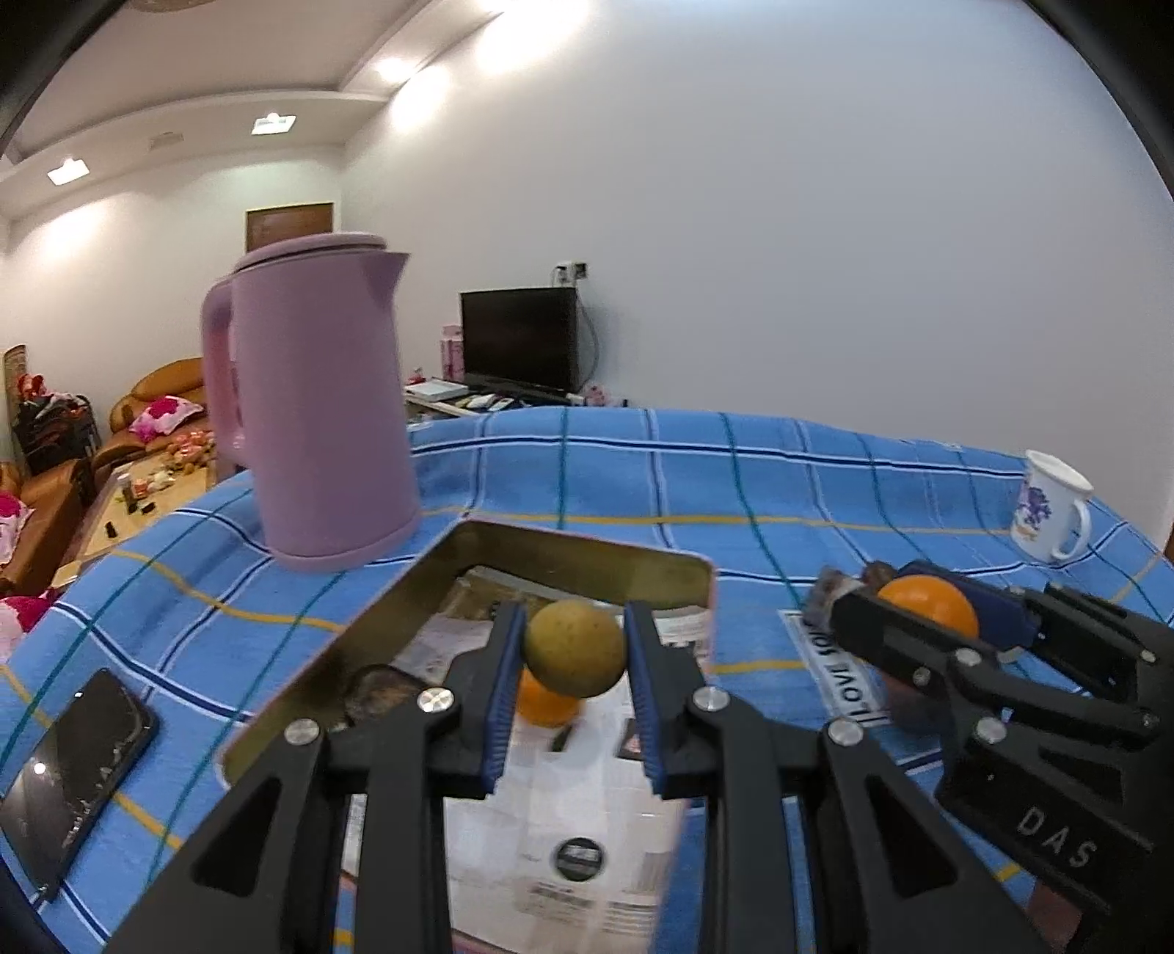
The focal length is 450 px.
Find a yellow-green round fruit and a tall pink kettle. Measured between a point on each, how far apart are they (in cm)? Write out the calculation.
Yellow-green round fruit: pixel (577, 650), depth ≈ 10.3 cm
Tall pink kettle: pixel (307, 392), depth ≈ 24.1 cm
Difference across the image ≈ 19.9 cm
Depth difference = 24.1 - 10.3 = 13.8 cm
Distance = √(difference across the image² + depth difference²) = √(19.9² + 13.8²) = 24.2 cm
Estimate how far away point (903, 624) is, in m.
0.09
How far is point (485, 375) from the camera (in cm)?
213.3
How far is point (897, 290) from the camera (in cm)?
95.9
